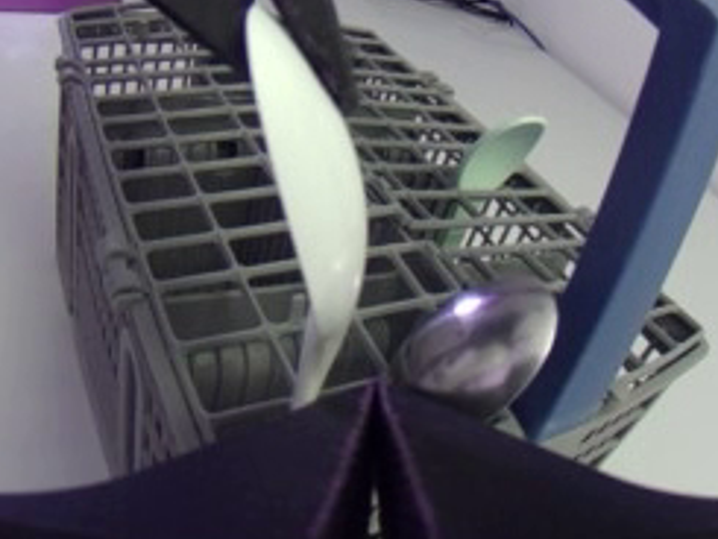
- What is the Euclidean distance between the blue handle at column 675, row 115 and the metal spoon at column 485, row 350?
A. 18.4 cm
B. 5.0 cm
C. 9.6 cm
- B
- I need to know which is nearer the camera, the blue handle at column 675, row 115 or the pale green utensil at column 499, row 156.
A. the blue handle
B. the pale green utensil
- A
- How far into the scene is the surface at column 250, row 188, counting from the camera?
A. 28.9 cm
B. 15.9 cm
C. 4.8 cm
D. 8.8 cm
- B
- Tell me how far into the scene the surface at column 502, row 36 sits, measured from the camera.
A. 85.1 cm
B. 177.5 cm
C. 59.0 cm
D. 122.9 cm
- A
